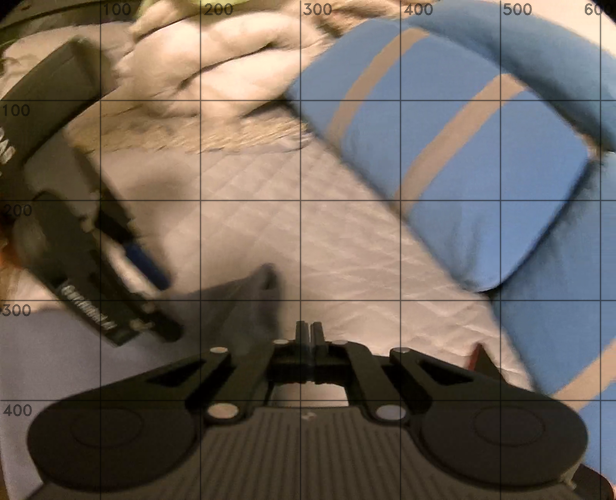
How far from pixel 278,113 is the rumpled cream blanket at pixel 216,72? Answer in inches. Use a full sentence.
The rumpled cream blanket at pixel 216,72 and pixel 278,113 sit about 7.3 in from each other.

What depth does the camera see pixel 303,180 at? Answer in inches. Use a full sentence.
The distance from the camera to pixel 303,180 is 18.3 in.

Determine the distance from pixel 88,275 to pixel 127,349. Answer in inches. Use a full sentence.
Pixel 127,349 lies at a distance from pixel 88,275 of about 4.2 in.

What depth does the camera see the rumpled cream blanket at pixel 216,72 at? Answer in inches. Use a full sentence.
The rumpled cream blanket at pixel 216,72 lies at roughly 19.2 in from the camera.

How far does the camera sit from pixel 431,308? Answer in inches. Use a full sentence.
Pixel 431,308 has a depth from the camera of 12.3 in.

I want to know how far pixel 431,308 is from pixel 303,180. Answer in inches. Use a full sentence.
A string stretched from pixel 431,308 to pixel 303,180 would measure 11.2 in.

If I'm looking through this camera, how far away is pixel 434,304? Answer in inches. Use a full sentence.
The range from the camera to pixel 434,304 is 12.6 in.

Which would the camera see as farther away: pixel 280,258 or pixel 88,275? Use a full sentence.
In this photo, of pixel 280,258 and pixel 88,275, the more distant one is pixel 280,258.

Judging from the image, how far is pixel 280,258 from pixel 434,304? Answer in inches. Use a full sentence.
The distance from pixel 280,258 to pixel 434,304 is 7.6 in.

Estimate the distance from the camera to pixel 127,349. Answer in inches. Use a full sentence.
Pixel 127,349 appears at a camera distance of 7.1 in.

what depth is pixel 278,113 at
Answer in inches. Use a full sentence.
The image puts pixel 278,113 at a depth of 24.2 in.

